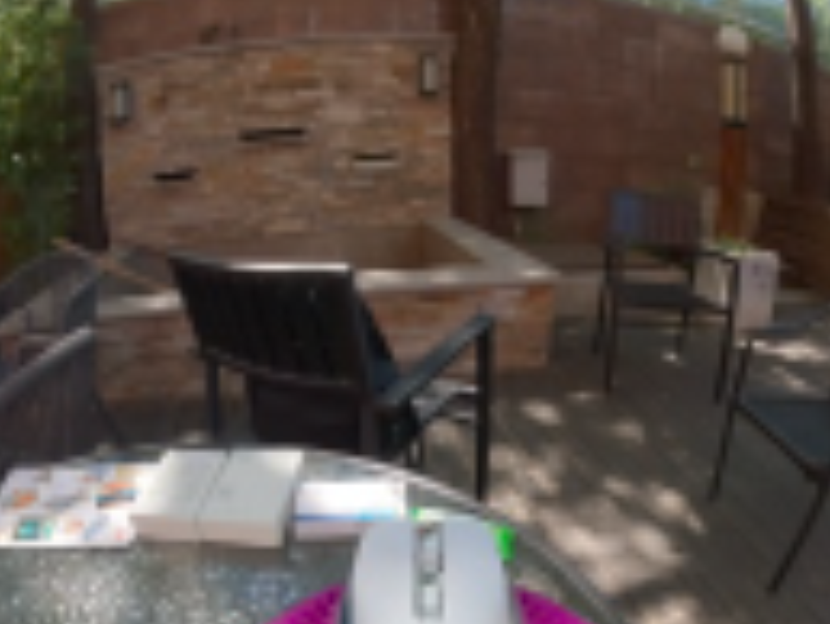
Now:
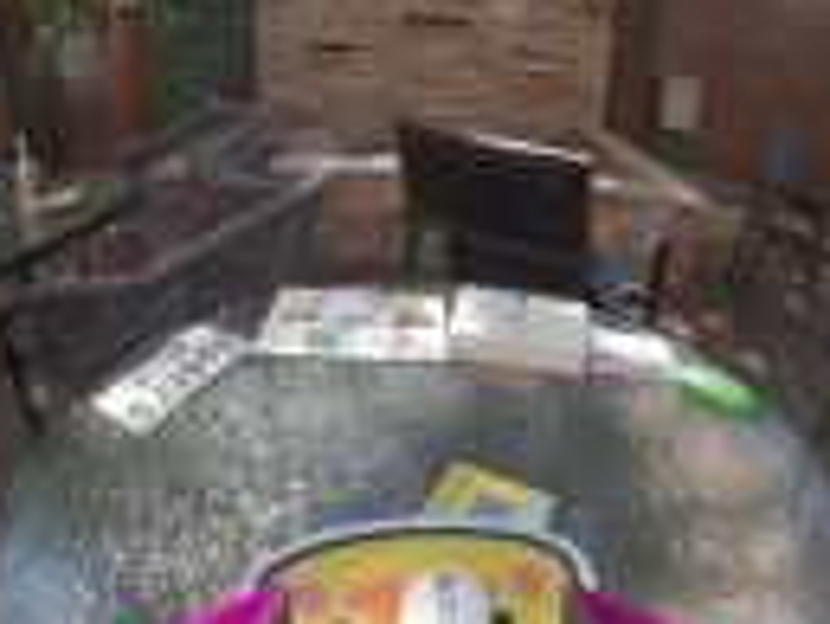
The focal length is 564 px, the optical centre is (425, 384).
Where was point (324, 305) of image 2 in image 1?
[43, 486]
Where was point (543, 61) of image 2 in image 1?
[383, 159]
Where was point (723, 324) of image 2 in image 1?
[593, 398]
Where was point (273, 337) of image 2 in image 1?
out of view
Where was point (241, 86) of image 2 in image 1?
[92, 225]
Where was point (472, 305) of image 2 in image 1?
[166, 474]
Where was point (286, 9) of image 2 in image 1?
[128, 140]
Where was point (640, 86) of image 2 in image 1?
[485, 168]
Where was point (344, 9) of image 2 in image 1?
[183, 133]
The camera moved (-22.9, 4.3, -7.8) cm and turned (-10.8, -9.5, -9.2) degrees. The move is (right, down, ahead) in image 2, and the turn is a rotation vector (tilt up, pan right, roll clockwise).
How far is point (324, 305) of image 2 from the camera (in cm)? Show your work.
Same point in image 1: (43, 486)
Lens distortion: too large to triangulate
Depth by eye: about 68.9 cm
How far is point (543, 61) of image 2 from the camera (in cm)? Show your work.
Same point in image 1: (383, 159)
Lens distortion: too large to triangulate
Depth by eye: about 357.4 cm
